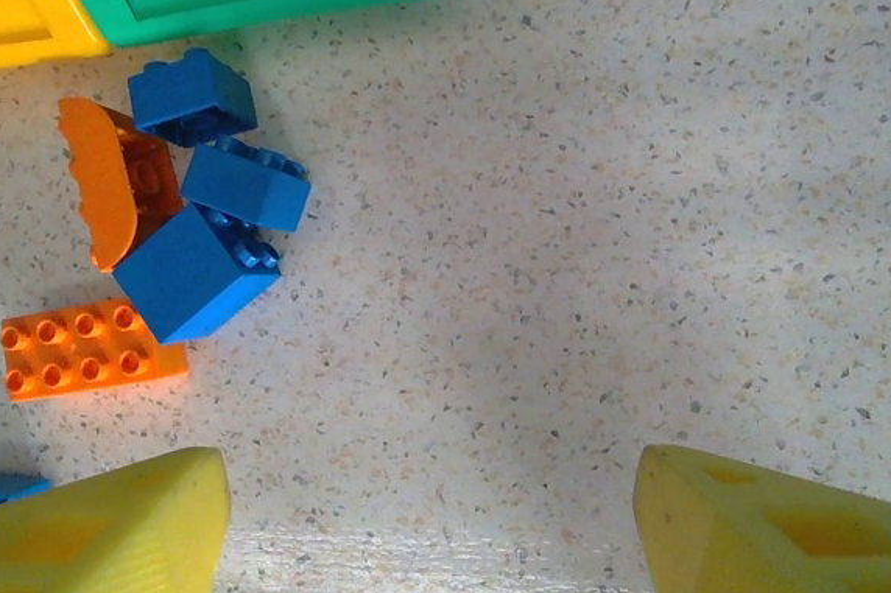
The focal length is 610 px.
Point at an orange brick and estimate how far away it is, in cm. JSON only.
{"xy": [95, 346], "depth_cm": 22.0}
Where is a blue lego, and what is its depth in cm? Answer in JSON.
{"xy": [189, 101], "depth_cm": 20.3}
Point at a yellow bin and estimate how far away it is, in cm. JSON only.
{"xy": [25, 16], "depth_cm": 20.6}
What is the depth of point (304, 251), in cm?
22.7
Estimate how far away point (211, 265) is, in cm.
19.9
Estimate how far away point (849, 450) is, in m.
0.191
